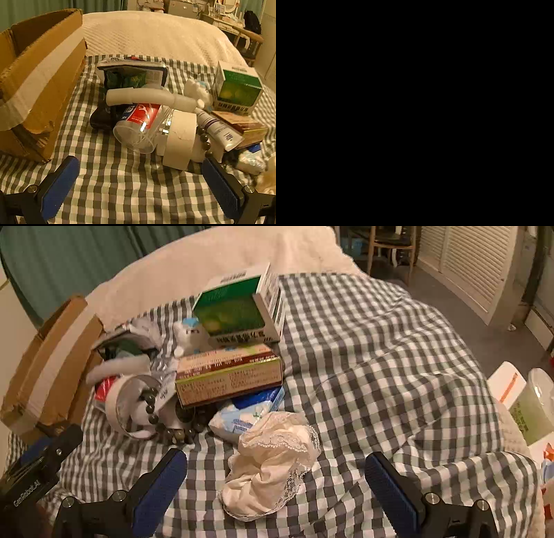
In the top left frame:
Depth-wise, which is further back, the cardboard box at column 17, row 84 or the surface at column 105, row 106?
the surface at column 105, row 106
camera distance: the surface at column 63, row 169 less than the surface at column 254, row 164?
yes
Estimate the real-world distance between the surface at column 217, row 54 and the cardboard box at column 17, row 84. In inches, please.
about 17.1 inches
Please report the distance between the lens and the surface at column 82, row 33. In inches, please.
about 9.1 inches
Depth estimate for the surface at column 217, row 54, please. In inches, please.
about 13.9 inches
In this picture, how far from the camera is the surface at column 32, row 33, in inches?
about 9.4 inches
